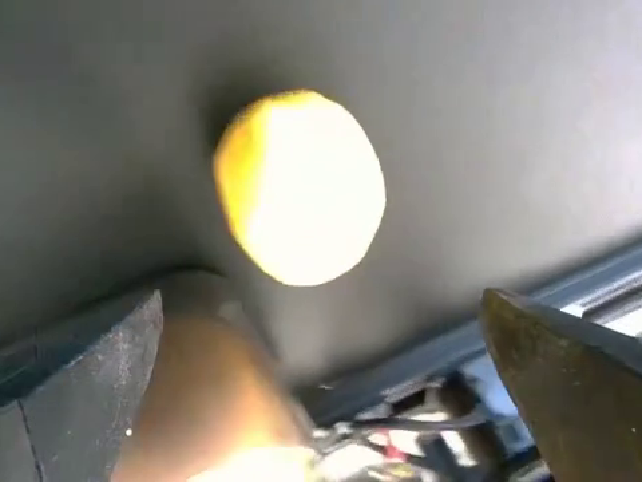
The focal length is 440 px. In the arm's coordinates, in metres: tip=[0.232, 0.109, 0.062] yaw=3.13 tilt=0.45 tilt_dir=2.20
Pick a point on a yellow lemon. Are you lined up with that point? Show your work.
Yellow lemon: pixel (300, 188)
Going straight down, the gripper lands at: (291, 222)
Error right in the image ≈ 0.004 m
Error up in the image ≈ 0.011 m
Image right, in the arm's axes = (cos(yaw), sin(yaw)) = (cos(3.13), sin(3.13)) = (-1.000, 0.012)
Image up, in the arm's axes = (-sin(yaw), cos(yaw)) = (-0.012, -1.000)
Move = error right × image right + error up × image up = 0.004 × (-1.000, 0.012) + 0.011 × (-0.012, -1.000) = (-0.004, -0.011) m
Goal = tip + move = (0.232, 0.109) + (-0.004, -0.011) = (0.228, 0.098) m
Distance to move = √((-0.004)² + (-0.011)²) = 0.012 m
Lined up (within 0.02 m)? 0.012 < 0.02, so yes
